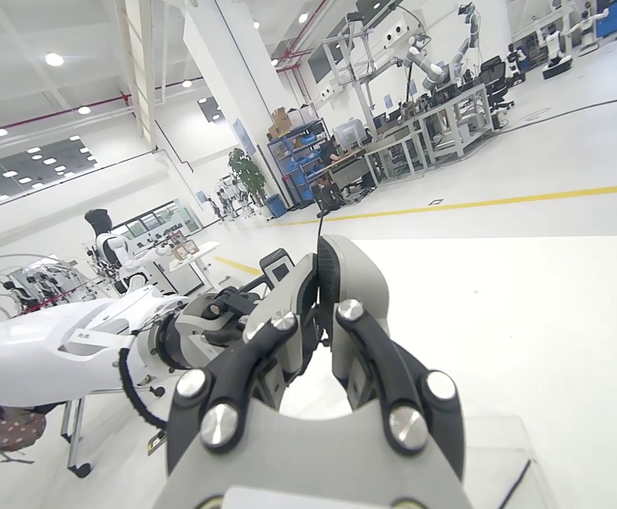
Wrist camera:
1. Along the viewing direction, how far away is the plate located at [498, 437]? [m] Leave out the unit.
0.24
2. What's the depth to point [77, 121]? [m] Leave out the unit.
5.83
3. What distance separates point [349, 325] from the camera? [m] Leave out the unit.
0.08
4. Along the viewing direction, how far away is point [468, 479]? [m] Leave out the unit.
0.22
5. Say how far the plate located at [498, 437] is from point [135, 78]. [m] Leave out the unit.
7.43
